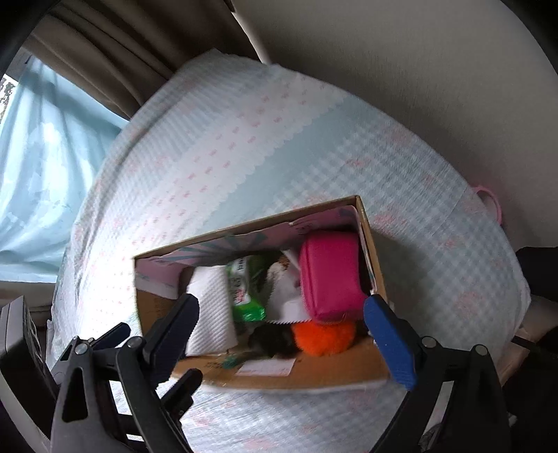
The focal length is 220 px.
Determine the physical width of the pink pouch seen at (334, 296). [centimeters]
5.4 cm
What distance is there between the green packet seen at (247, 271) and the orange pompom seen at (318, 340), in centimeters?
10.8 cm
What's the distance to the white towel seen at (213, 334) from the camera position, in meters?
0.191 m
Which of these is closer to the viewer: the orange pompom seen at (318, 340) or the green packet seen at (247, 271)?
the orange pompom
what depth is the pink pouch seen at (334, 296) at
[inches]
7.0 in
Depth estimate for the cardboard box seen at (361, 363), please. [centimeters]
16.1 cm
